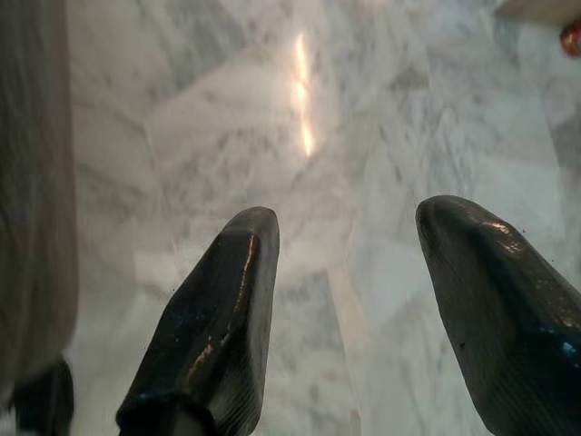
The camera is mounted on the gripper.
how far away is point (509, 73) from the camera in this shot
Approx. 962 mm
For this image, is the camera closer to point (238, 285) or not, when compared with point (471, 145)?
Yes
what is distance of point (498, 44) to the camera
Approx. 966 mm
